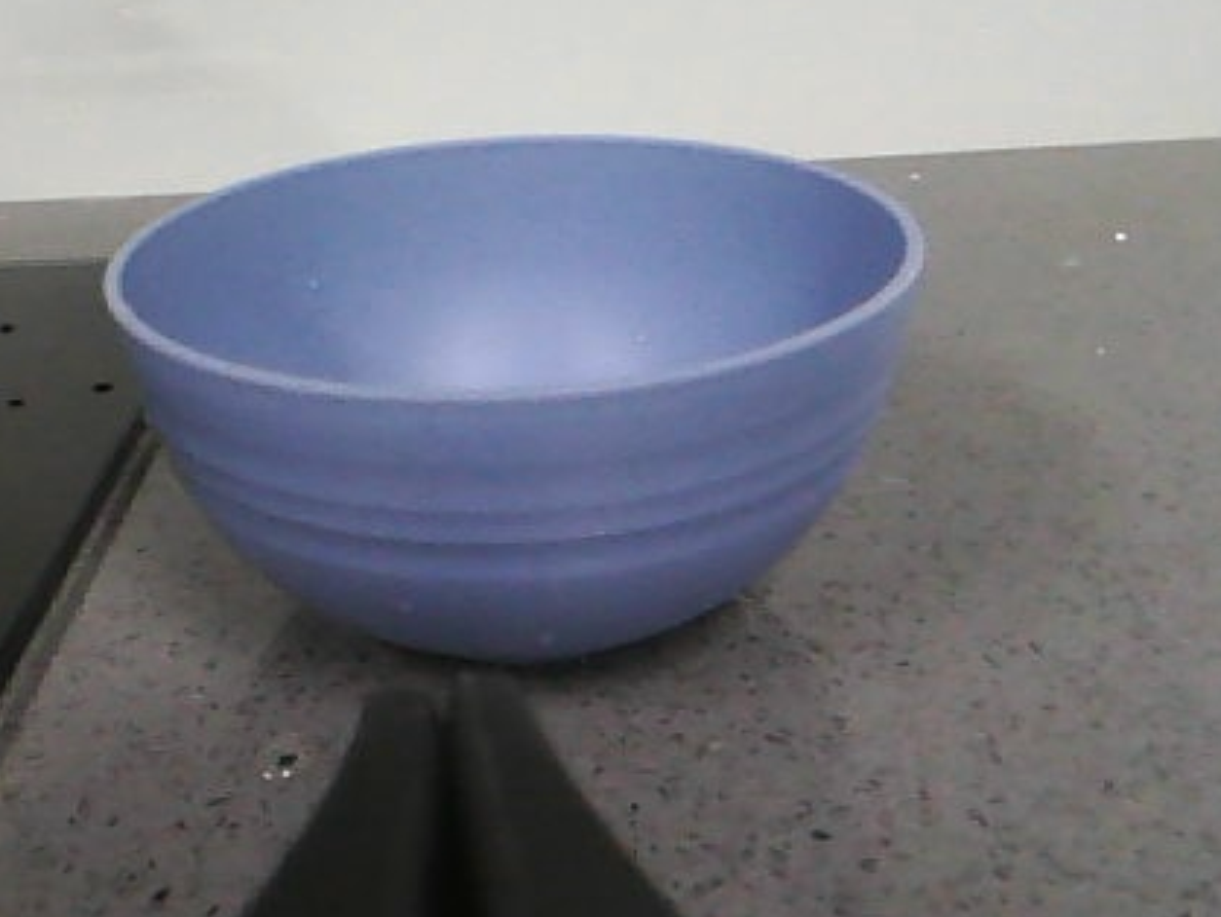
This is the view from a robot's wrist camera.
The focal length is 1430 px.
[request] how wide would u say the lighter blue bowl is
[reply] Around 121 mm across.
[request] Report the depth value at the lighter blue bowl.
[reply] Approximately 201 mm.
